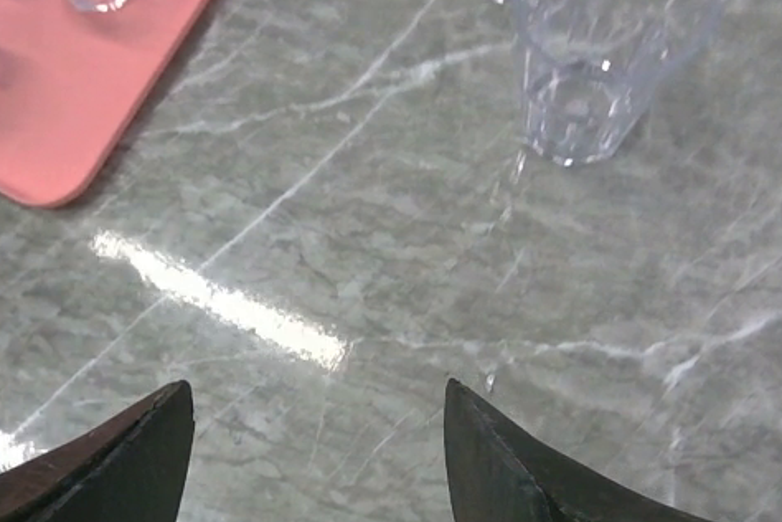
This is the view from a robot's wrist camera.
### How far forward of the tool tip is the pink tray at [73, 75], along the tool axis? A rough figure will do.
31 centimetres

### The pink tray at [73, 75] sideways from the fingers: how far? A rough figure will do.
17 centimetres left

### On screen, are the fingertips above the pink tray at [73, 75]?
no

